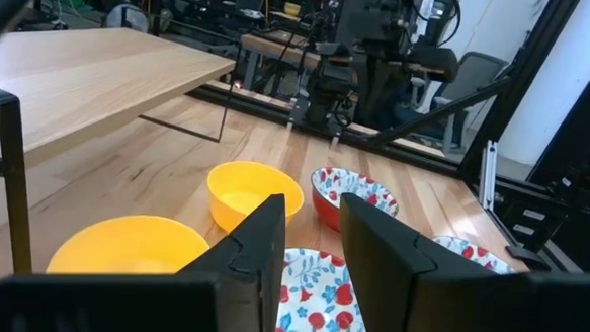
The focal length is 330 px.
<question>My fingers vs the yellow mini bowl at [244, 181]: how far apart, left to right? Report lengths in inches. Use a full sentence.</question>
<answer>Laterally, the yellow mini bowl at [244, 181] lies away from the gripper tips by 2.6 inches to the left.</answer>
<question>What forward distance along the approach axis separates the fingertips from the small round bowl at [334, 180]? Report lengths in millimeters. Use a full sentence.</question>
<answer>To be level with the small round bowl at [334, 180], the gripper must still advance 342 millimeters.</answer>
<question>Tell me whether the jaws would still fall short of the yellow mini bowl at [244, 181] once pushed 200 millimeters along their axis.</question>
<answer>yes</answer>
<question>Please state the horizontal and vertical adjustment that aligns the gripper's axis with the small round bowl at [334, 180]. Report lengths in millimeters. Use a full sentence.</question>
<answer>To line the gripper up with the small round bowl at [334, 180] in its own frame, it should move 60 millimeters to the right and 147 millimeters down.</answer>
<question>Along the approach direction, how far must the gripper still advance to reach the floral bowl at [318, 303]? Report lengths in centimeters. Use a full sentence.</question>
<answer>To be level with the floral bowl at [318, 303], the gripper must still advance 13.8 centimeters.</answer>
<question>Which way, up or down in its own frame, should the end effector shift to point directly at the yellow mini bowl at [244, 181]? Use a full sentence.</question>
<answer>To aim directly at the yellow mini bowl at [244, 181], the end effector must shift, in its own frame, down.</answer>
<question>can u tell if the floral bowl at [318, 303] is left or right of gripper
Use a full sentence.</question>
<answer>With respect to the fingers, the floral bowl at [318, 303] is located on the right.</answer>
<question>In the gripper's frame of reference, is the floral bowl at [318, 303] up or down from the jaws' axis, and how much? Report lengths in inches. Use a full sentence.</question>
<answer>For the arm to point straight at the floral bowl at [318, 303], its up/down shift in the gripper's frame is 6.9 inches down.</answer>
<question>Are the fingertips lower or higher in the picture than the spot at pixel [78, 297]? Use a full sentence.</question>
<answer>In the picture, the fingertips appear higher than the spot at pixel [78, 297].</answer>
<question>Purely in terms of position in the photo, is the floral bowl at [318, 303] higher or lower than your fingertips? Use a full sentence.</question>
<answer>The floral bowl at [318, 303] is lower in the photo.</answer>
